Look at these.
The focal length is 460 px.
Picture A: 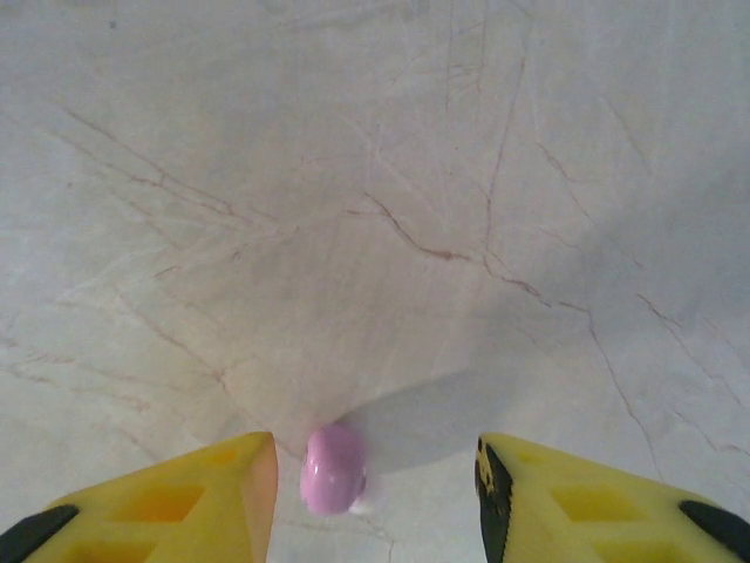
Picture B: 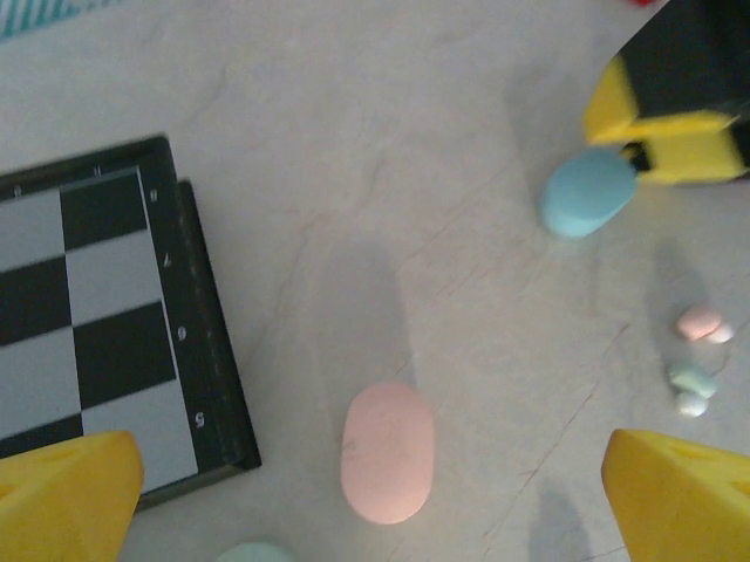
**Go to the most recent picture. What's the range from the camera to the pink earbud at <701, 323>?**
24.3 cm

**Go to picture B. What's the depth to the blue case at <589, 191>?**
26.1 cm

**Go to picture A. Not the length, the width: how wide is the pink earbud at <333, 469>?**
1.6 cm

